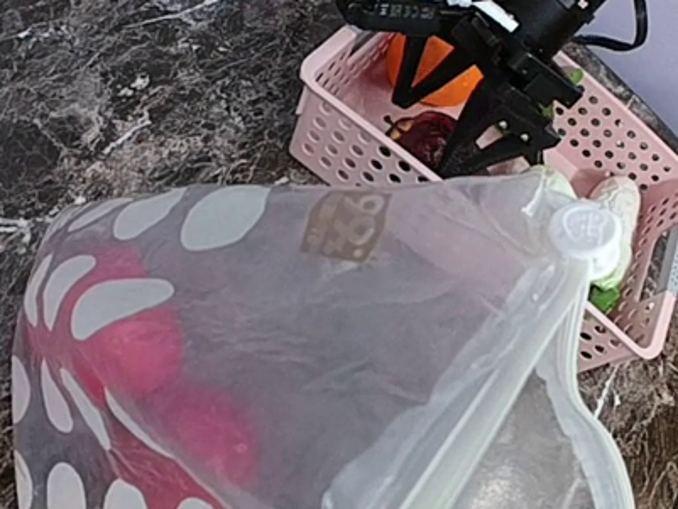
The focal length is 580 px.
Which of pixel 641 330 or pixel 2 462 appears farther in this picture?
pixel 641 330

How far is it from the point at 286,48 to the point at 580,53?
0.36 meters

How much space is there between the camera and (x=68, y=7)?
0.41 meters

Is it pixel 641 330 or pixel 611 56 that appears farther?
pixel 611 56

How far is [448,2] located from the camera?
292mm

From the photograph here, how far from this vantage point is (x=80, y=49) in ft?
1.30

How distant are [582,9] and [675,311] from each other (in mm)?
317

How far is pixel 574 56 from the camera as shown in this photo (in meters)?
0.60

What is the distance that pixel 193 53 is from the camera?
426mm

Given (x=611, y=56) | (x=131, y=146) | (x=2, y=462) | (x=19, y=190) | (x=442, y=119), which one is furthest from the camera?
(x=611, y=56)

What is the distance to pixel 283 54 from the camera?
1.487 feet

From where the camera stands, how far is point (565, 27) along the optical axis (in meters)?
0.30

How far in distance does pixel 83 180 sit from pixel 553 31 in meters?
0.31

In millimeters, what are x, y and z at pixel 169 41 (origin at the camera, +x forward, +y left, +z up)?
(425, 133, 169)

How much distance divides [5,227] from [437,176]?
268 mm

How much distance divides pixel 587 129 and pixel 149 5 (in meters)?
0.39

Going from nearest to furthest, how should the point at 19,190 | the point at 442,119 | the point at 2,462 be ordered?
1. the point at 2,462
2. the point at 19,190
3. the point at 442,119

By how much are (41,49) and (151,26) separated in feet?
0.30

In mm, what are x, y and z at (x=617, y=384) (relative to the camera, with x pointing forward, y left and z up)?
(420, -223, -103)

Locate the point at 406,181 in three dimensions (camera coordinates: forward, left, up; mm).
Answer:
(354, -42, 45)

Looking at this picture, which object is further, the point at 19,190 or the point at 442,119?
the point at 442,119

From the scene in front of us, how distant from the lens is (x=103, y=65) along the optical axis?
39.7 cm

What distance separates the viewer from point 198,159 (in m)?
0.39
